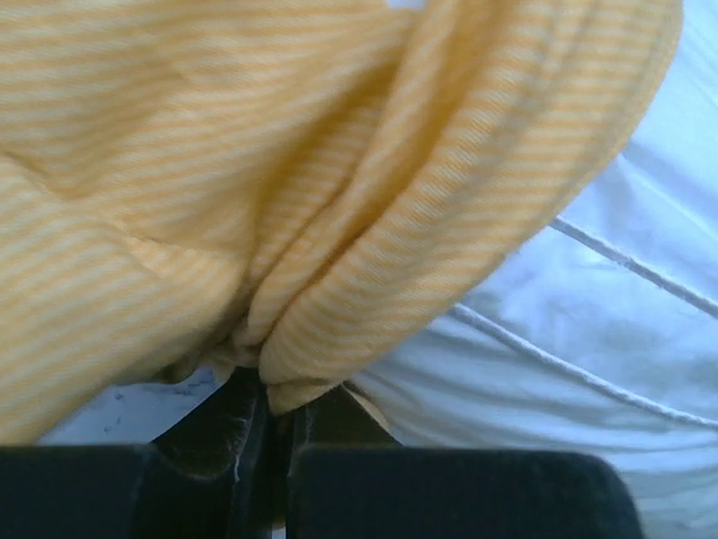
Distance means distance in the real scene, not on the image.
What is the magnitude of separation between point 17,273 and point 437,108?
3.00 inches

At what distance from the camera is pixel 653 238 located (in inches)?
5.47

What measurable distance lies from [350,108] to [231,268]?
36mm

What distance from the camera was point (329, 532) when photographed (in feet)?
0.099

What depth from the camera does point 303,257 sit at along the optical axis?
0.097m

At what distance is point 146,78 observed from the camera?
94 mm

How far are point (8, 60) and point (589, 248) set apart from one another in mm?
126

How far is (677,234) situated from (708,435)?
0.213 feet

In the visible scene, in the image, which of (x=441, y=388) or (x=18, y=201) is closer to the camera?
(x=18, y=201)

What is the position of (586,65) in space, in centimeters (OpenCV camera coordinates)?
(4.1, -3.7, 10.2)

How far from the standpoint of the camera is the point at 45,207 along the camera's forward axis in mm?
91

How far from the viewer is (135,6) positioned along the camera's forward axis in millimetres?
89

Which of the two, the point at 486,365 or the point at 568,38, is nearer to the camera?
the point at 568,38

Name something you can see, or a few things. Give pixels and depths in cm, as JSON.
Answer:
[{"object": "bare pillow", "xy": [688, 286], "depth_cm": 14.3}, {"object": "pillowcase", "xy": [28, 195], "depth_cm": 9.1}]

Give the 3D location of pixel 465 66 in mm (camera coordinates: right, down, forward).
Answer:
(18, -34, 94)

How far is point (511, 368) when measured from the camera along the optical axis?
13.0cm

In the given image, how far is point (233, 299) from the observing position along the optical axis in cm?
10.0
